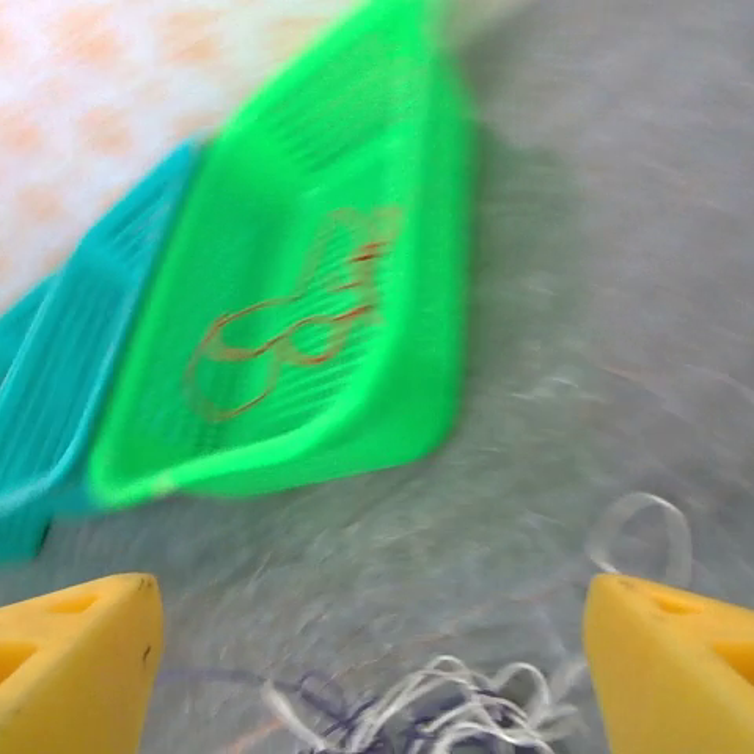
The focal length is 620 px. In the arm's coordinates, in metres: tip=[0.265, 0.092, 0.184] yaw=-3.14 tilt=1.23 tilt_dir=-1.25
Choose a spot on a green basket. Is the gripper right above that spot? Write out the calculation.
Green basket: pixel (296, 357)
Going straight down, the gripper lands at: (728, 724)
Offset right in the image ≈ -0.216 m
Offset up in the image ≈ 0.257 m
Image right, in the arm's axes = (cos(yaw), sin(yaw)) = (cos(-3.14), sin(-3.14)) = (-1.000, -0.002)
Image up, in the arm's axes = (-sin(yaw), cos(yaw)) = (0.002, -1.000)
Move = offset right · image right + offset up · image up = -0.216 · (-1.000, -0.002) + 0.257 · (0.002, -1.000) = (0.217, -0.257) m
Goal = tip + move = (0.265, 0.092) + (0.217, -0.257) = (0.482, -0.165) m
Distance to move = √(0.217² + (-0.257)²) = 0.336 m
Lined up (within 0.02 m)? 0.336 ≥ 0.02, so no
